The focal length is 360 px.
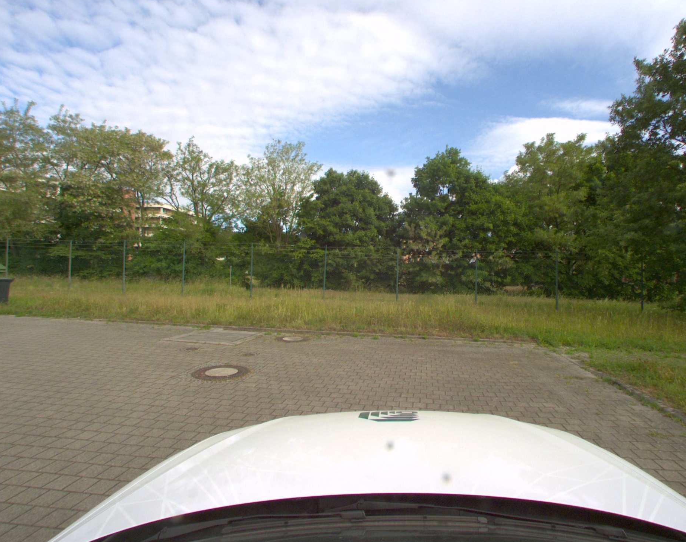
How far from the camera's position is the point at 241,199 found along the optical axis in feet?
92.3

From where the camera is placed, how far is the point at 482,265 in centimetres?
2358

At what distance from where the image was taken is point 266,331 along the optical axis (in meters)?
8.67

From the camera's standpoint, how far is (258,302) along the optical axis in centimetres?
1303

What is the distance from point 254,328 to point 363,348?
3221 mm

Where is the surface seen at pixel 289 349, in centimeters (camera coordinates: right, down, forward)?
(-96, 148, 704)

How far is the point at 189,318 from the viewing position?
10159mm

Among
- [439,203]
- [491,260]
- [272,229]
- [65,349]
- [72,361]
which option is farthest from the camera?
[272,229]

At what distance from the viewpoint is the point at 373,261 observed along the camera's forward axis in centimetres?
2627

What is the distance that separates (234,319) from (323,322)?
7.67ft

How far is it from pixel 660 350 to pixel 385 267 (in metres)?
19.8

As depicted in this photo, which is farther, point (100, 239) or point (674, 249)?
point (100, 239)

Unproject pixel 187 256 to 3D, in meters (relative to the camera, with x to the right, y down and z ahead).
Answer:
(-12.30, -1.16, 30.79)

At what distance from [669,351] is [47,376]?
10854mm

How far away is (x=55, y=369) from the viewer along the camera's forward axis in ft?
18.6

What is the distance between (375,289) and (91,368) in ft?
73.9

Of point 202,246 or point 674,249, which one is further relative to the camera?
point 202,246

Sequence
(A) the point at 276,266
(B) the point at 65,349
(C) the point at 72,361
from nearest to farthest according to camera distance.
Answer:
(C) the point at 72,361 → (B) the point at 65,349 → (A) the point at 276,266

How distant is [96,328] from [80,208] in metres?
22.9

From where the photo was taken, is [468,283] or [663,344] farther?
[468,283]

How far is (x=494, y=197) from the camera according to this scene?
80.6ft

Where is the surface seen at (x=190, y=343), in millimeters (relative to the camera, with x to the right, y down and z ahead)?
(-2935, 1396, 7470)

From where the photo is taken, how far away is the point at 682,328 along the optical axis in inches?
338
